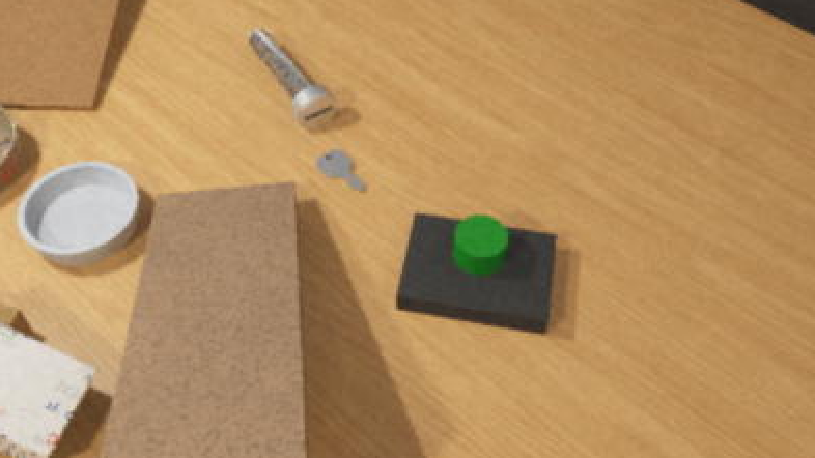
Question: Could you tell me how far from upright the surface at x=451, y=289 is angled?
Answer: ~90°

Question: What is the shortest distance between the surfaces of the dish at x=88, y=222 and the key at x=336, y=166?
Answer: ~11.3 centimetres

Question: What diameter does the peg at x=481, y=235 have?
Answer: ~3.0 centimetres

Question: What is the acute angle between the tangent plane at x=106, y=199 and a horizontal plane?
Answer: ~1°

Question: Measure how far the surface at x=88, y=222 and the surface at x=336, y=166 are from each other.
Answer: ~15.7 centimetres

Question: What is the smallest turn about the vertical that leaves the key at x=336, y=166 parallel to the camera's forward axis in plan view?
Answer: ~41°

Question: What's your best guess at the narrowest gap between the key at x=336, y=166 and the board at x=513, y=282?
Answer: ~4.3 centimetres

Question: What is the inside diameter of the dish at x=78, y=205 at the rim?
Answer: ~6.3 centimetres

